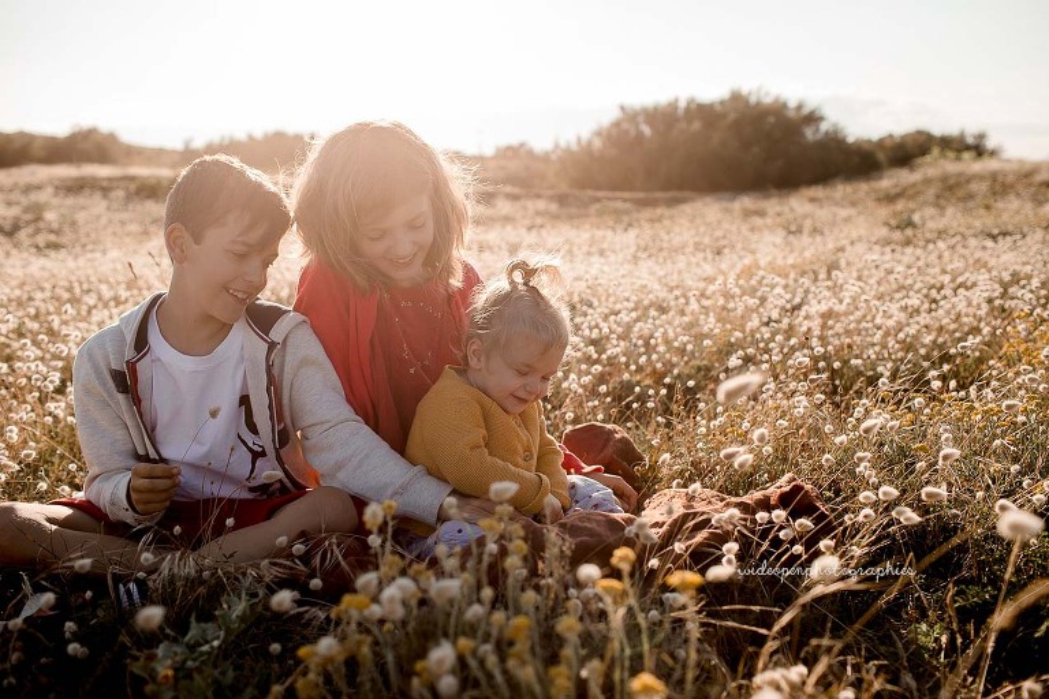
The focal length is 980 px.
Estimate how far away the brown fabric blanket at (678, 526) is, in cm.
116.8
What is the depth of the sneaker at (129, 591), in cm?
107.1
